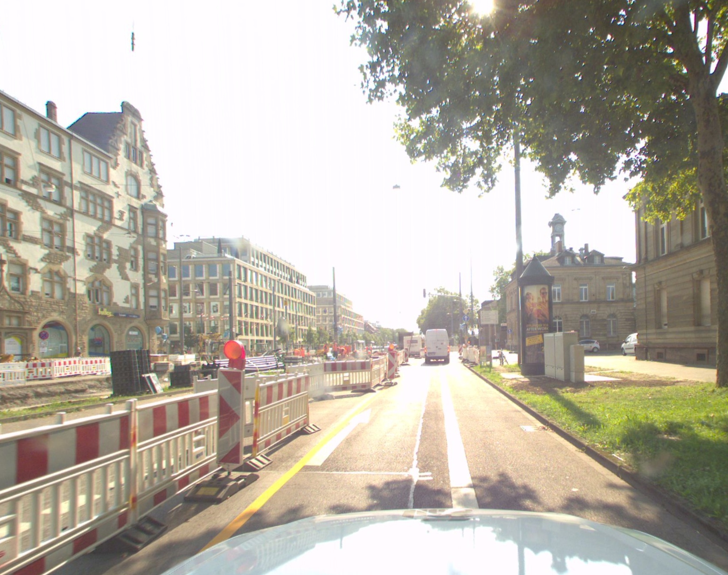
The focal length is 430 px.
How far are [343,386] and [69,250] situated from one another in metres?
33.3

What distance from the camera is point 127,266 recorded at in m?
44.2

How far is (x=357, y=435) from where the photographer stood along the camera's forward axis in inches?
280

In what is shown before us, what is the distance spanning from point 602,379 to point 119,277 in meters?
42.4

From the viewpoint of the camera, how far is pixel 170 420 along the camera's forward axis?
4.28 metres

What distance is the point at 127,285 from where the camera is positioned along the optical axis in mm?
43862

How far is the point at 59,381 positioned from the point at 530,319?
24.5m

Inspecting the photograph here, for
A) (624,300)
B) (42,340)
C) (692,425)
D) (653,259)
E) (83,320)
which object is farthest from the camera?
(624,300)

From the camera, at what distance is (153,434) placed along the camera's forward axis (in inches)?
151

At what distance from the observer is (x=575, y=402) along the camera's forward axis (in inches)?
341

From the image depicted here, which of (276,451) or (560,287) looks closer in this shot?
(276,451)

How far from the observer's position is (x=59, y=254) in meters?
37.2

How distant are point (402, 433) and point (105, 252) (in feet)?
137

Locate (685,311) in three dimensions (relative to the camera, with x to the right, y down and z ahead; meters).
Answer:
(15.39, 1.00, 18.30)

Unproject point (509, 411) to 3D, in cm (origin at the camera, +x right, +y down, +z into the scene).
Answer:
(332, 275, 899)

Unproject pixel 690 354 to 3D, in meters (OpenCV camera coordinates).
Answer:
(15.29, 2.96, 17.62)

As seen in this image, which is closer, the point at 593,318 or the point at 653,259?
the point at 653,259

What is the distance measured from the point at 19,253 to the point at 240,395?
36442 millimetres

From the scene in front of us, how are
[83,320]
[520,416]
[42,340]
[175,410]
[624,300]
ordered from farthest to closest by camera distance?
[624,300] > [83,320] > [42,340] > [520,416] > [175,410]

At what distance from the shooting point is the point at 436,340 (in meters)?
32.1

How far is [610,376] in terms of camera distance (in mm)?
13122

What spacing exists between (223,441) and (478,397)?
27.6 feet

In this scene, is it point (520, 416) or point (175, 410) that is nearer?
point (175, 410)
